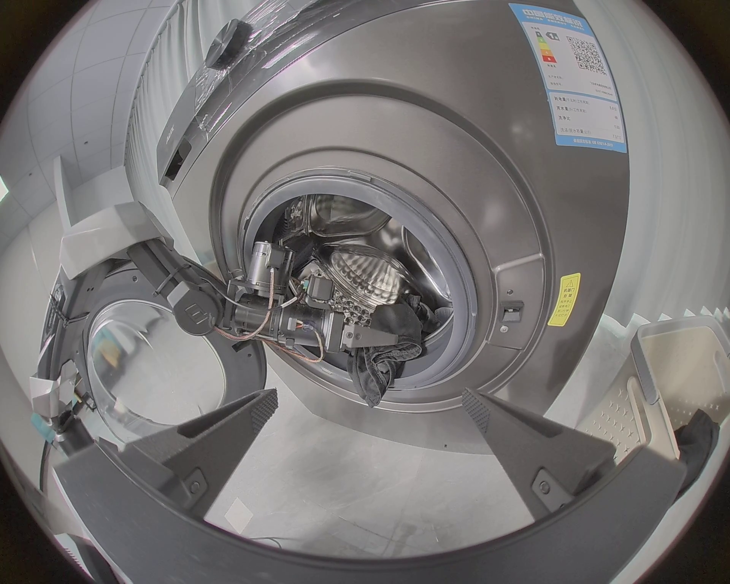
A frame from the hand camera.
the spot at pixel (311, 418) observed depth	572 mm
range delta the spot at pixel (356, 213) minus the spot at pixel (227, 302)	256 mm
range to the spot at pixel (207, 300)	183 mm
the spot at pixel (216, 387) compared to the spot at pixel (419, 118), nearer	The spot at pixel (419, 118)
the spot at pixel (504, 193) camera distance	110 mm
Distance (the spot at pixel (419, 118), the spot at pixel (356, 213))	370 mm
dist the spot at pixel (227, 302) to the spot at pixel (207, 300)	25 mm
the spot at pixel (216, 387) ↔ the spot at pixel (504, 193) distance	514 mm
